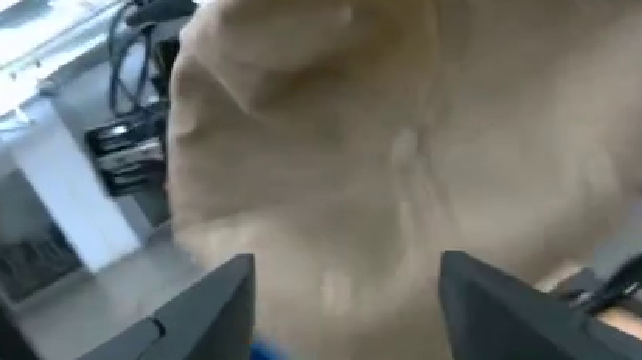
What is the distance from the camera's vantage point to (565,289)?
780mm

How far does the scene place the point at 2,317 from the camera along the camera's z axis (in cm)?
61.3

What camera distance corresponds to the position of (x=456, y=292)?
9.7 centimetres

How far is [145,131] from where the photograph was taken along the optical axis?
0.36m

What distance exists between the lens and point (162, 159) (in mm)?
370

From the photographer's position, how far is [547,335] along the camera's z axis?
0.07 m

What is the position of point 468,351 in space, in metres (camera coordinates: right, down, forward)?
(0.027, 0.031, 0.092)

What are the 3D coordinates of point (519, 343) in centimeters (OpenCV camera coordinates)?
(3.0, 2.4, 7.5)

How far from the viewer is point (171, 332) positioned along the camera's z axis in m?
0.07

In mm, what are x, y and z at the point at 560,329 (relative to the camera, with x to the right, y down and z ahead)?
(33, 21, 70)

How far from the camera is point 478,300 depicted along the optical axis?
8.8 cm

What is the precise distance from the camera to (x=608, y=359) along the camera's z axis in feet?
0.20
